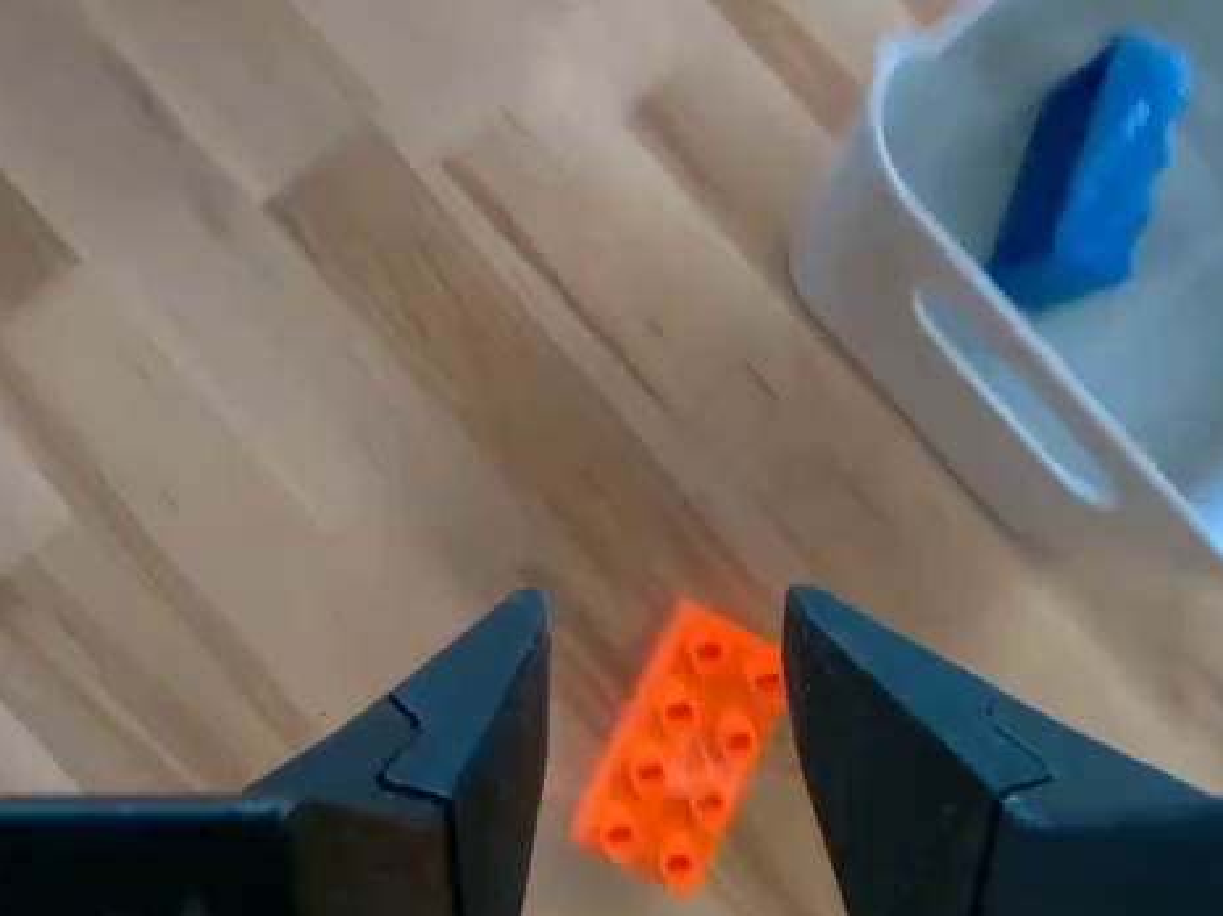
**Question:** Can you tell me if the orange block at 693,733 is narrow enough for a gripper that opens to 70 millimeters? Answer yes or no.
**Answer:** yes

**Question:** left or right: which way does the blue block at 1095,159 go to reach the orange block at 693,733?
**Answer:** left

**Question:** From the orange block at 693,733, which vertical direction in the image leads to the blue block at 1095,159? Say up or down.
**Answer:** up

